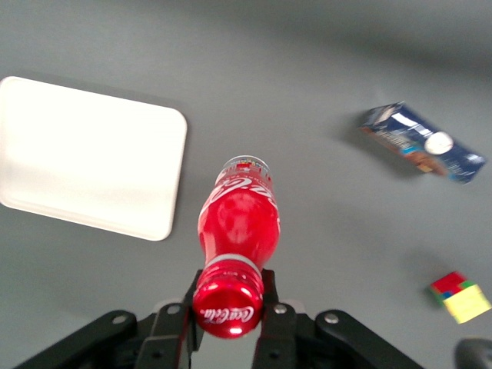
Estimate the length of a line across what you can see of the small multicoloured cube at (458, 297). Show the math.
True span ~ 6.9 cm
Endpoints: (444, 307), (477, 285)
Span in the image = sqrt((477 - 444)**2 + (307 - 285)**2) = 40 px
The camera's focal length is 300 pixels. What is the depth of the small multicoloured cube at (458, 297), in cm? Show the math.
Depth = focal length * true span / span in the image = 300 * 6.9 / 40 = 51.8 cm
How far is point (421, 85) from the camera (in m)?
0.524
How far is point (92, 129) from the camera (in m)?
0.583
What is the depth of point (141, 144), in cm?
58.0
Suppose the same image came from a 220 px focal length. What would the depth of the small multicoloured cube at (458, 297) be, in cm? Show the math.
Depth = focal length * true span / span in the image = 220 * 6.9 / 40 = 38.0 cm
